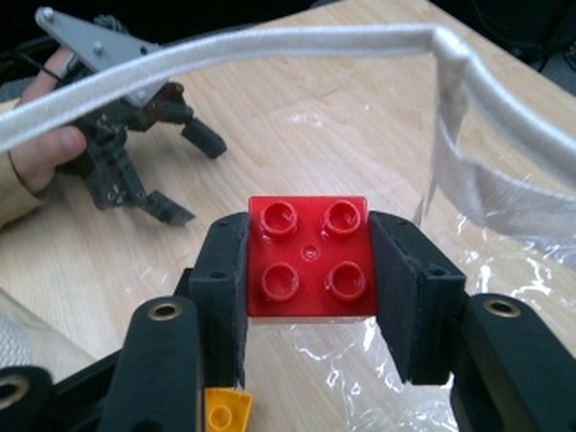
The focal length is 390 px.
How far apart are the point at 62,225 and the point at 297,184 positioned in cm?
20.4

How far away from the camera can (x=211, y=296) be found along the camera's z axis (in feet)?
0.231

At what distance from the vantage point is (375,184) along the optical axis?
35.6cm

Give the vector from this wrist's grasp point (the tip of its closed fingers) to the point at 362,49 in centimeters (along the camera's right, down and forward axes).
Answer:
(2.1, -6.5, 2.6)

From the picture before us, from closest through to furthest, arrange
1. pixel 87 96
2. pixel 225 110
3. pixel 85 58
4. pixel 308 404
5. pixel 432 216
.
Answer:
1. pixel 87 96
2. pixel 85 58
3. pixel 308 404
4. pixel 432 216
5. pixel 225 110

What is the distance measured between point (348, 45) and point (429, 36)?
0.028 meters

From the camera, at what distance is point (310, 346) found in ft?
0.892

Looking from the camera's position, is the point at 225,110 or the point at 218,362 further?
the point at 225,110

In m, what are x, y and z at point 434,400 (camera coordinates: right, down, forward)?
(0.095, 0.119, 0.255)

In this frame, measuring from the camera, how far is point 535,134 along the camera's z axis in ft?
0.343

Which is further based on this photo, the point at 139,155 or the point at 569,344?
the point at 139,155

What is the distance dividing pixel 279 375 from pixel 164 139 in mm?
248

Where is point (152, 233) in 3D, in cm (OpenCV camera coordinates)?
(-11.3, 1.4, 32.0)

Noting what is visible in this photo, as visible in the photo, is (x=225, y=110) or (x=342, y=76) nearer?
(x=225, y=110)

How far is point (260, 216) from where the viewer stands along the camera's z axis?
104 millimetres

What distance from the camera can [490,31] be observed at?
4.772 ft

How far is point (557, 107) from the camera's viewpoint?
0.425 metres

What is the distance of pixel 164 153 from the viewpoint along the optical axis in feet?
1.219

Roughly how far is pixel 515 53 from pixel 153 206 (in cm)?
164.6

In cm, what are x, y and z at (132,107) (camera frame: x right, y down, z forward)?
(-11.4, -8.0, 28.2)

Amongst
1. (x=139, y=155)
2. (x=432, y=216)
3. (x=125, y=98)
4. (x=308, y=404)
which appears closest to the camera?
(x=308, y=404)

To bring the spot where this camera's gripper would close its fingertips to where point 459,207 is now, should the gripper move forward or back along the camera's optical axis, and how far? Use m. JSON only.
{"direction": "forward", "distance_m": 0.045}

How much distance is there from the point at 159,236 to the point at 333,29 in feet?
0.759

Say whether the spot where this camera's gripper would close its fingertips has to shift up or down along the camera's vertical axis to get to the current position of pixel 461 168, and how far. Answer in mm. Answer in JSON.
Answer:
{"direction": "up", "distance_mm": 24}

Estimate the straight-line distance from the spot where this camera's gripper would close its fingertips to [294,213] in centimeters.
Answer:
1.3

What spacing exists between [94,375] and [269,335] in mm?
223

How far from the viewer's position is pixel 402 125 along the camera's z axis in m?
0.400
